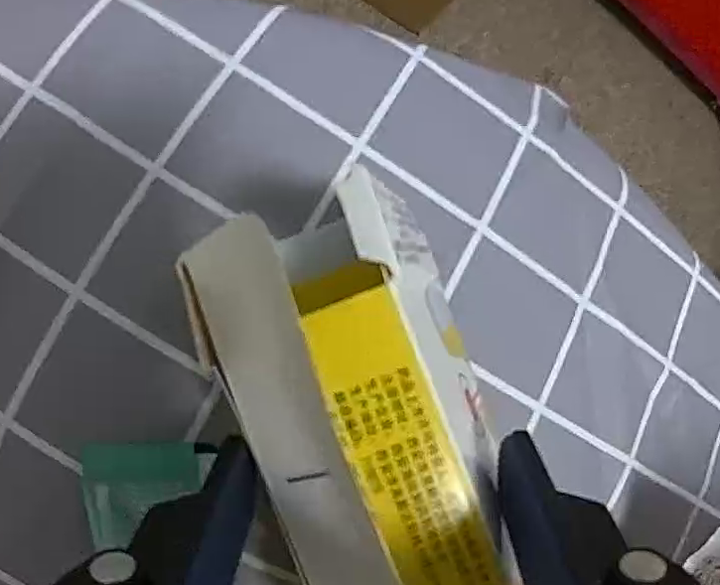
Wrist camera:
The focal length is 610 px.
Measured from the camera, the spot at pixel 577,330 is 16.5 cm away.
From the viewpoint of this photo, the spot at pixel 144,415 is 12.7 cm away.
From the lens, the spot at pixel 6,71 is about 12.4 cm away.
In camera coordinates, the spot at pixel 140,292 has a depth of 13.0 cm.
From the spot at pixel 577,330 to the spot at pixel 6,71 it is 16.7 cm.
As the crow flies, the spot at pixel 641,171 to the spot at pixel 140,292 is 119.0 cm.
